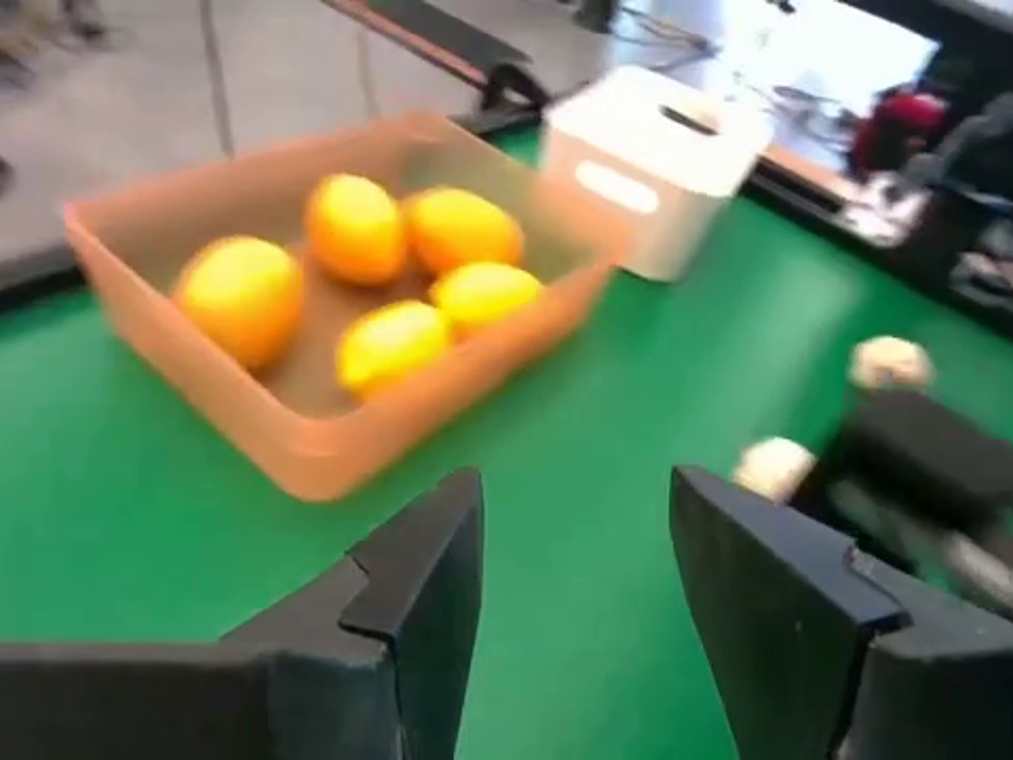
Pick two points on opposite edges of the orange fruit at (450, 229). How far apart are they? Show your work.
Physical size ~ 6.5 cm
Edge pixels: (410, 234), (515, 222)
Apparent size = sqrt((515 - 410)**2 + (234 - 222)**2) = 106 px
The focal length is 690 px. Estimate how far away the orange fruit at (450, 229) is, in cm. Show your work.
Depth = focal length * physical size / apparent size = 690 * 6.5 / 106 = 42.3 cm
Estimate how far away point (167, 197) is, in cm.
35.6
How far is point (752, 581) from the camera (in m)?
0.077
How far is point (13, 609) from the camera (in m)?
0.251
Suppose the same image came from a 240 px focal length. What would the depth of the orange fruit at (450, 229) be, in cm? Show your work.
Depth = focal length * physical size / apparent size = 240 * 6.5 / 106 = 14.7 cm
